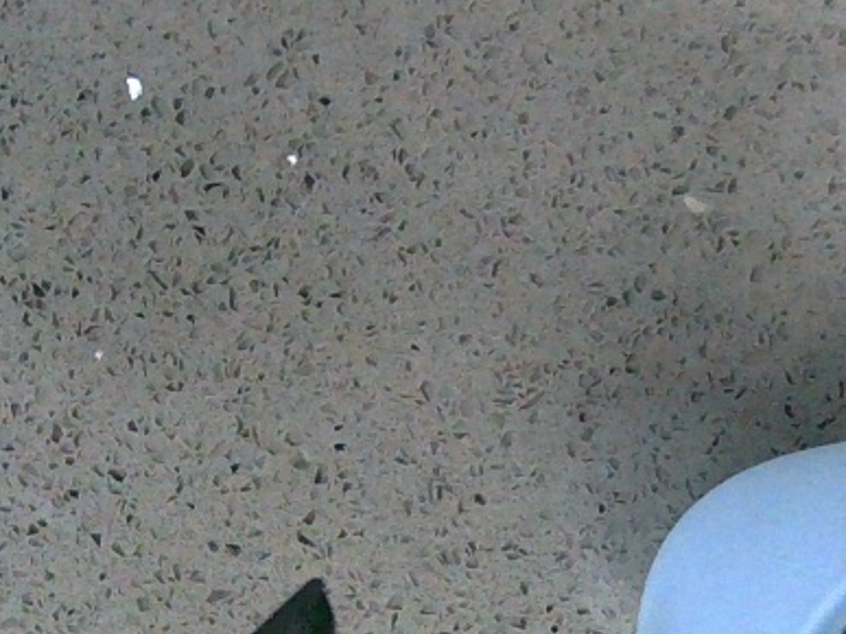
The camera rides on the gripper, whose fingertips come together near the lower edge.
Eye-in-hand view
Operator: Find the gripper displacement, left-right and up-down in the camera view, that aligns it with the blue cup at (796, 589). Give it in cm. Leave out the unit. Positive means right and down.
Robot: [1.5, -2.2]
